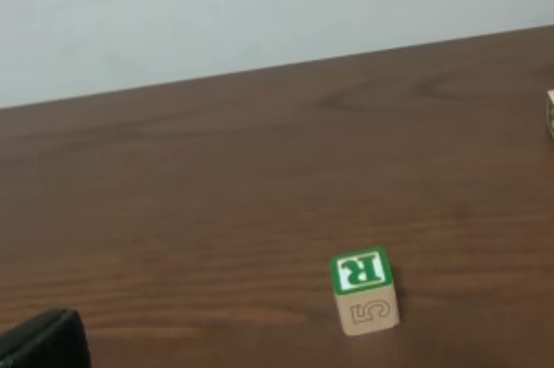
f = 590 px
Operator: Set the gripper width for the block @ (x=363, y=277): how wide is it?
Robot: 2.9 cm
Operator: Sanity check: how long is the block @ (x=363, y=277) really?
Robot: 4.1 cm
